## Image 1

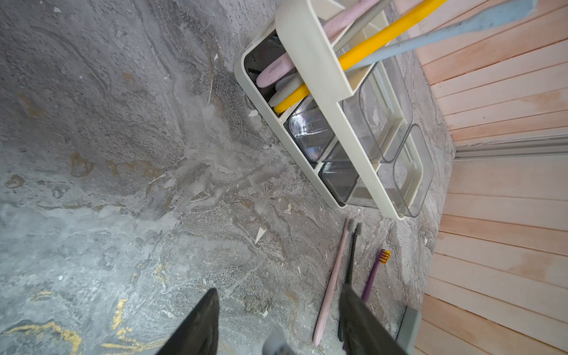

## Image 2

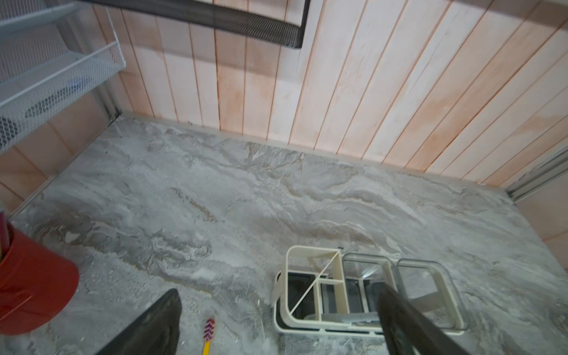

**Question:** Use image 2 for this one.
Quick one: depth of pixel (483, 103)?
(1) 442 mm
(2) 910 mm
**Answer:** (1) 442 mm

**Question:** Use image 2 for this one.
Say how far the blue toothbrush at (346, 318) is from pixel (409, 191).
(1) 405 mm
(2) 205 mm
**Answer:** (1) 405 mm

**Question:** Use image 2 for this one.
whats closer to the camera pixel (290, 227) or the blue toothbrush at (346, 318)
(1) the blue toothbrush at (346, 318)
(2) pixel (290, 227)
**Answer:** (1) the blue toothbrush at (346, 318)

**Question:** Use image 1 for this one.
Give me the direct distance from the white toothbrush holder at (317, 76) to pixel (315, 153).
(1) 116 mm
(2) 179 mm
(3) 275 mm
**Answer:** (1) 116 mm

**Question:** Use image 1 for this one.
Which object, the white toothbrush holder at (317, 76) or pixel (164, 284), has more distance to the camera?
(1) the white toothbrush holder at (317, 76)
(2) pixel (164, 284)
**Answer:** (2) pixel (164, 284)

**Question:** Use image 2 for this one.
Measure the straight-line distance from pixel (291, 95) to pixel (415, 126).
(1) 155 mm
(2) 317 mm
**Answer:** (2) 317 mm

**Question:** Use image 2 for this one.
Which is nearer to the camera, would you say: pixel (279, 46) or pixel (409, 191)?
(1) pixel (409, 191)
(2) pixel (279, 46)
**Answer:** (2) pixel (279, 46)

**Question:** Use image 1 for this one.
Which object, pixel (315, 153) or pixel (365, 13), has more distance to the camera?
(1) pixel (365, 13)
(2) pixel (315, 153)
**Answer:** (2) pixel (315, 153)

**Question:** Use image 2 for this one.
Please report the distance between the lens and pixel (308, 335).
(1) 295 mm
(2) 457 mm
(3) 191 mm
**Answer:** (1) 295 mm

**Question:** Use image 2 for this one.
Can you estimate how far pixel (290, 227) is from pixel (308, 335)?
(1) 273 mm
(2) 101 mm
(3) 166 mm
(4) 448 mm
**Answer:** (3) 166 mm

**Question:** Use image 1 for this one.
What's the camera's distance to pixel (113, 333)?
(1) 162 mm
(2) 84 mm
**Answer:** (1) 162 mm

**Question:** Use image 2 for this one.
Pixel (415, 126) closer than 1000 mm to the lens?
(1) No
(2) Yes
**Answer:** (2) Yes

